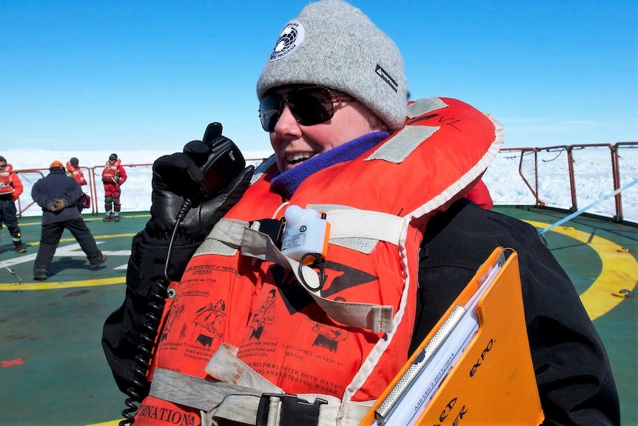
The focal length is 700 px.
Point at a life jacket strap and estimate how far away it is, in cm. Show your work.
Location: (306, 275)
Opposite edges: (210, 232), (391, 306)
Apparent size = √((391 - 210)² + (306 - 232)²) = 196 px
Physical size ≈ 22.7 cm
Distance from the camera = focal length × physical size / apparent size = 700 × 22.7 / 196 = 81.1 cm
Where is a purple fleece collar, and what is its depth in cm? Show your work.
Location: (323, 161)
Opposite edges: (272, 188), (387, 132)
Apparent size = √((387 - 272)² + (188 - 132)²) = 128 px
Physical size ≈ 17.6 cm
Distance from the camera = focal length × physical size / apparent size = 700 × 17.6 / 128 = 96.3 cm
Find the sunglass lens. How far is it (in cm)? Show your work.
Location: (311, 105)
Opposite edges: (288, 101), (332, 111)
Apparent size = √((332 - 288)² + (111 - 101)²) = 45 px
Physical size ≈ 6.3 cm
Distance from the camera = focal length × physical size / apparent size = 700 × 6.3 / 45 = 98.0 cm
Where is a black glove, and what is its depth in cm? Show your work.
Location: (185, 187)
Opposite edges: (170, 277), (215, 123)
Apparent size = √((215 - 170)² + (277 - 123)²) = 160 px
Physical size ≈ 23.7 cm
Distance from the camera = focal length × physical size / apparent size = 700 × 23.7 / 160 = 103.7 cm
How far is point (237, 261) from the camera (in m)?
0.896
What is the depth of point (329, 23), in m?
0.993
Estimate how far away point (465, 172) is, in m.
0.905
